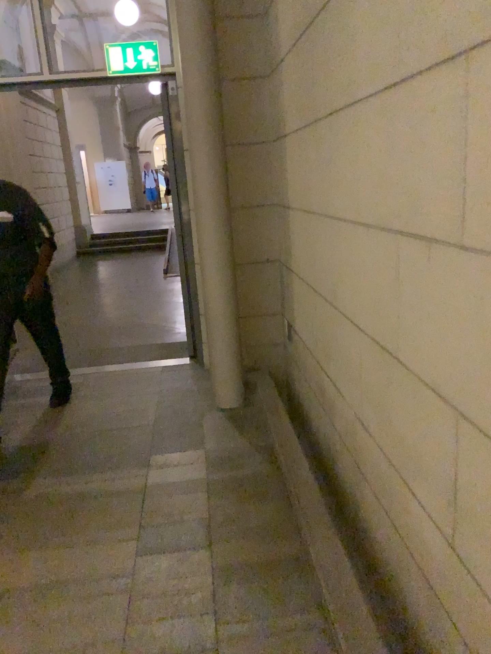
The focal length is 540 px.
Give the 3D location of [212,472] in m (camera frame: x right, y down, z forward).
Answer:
(-0.16, 0.77, 2.74)

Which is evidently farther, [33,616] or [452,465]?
[33,616]

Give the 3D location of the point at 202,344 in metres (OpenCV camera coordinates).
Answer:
(-0.28, 0.16, 3.52)

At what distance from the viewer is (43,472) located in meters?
2.84

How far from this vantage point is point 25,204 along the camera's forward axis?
3.18 meters

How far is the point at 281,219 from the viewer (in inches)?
138

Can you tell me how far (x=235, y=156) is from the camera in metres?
3.73

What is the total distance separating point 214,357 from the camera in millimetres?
3375

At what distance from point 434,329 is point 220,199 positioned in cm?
201

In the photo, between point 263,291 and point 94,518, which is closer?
point 94,518

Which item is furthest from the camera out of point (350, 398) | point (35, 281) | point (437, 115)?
point (35, 281)

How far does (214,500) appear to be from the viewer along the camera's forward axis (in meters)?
2.50

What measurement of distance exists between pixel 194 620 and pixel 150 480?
0.95 metres

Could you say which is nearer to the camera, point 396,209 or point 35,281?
point 396,209

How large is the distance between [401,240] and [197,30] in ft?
6.70

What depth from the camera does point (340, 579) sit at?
73.0 inches

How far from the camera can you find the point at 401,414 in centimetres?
171

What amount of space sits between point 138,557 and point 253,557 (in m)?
0.46

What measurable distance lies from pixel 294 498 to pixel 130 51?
314 centimetres

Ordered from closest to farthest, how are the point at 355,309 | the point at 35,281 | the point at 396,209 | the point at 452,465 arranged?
the point at 452,465, the point at 396,209, the point at 355,309, the point at 35,281

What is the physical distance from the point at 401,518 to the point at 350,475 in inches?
26.1

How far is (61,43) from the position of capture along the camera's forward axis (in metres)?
3.73

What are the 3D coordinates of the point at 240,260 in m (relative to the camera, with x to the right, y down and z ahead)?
(-0.03, -0.42, 3.88)
